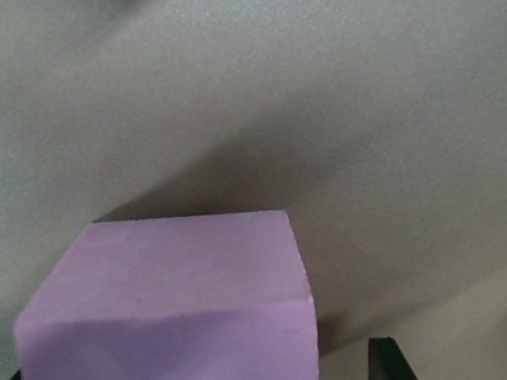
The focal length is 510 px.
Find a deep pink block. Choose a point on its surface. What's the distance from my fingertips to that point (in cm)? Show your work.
Where the fingertips would meet: at (220, 346), depth ≈ 16.4 cm
Deep pink block: at (167, 337), depth ≈ 10.4 cm
Forward = object depth - fingertip depth = 10.4 - 16.4 = -6.0 cm
Right of the fingertips ≈ -0.7 cm
Down from the fingertips ≈ -2.4 cm
Total distance = sqrt(forward^2 + right^2 + down^2) = sqrt((-6.0)^2 + (-0.7)^2 + (-2.4)^2) = 6.5 cm
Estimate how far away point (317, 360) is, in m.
0.107
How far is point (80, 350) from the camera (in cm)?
10.4
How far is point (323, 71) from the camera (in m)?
0.152
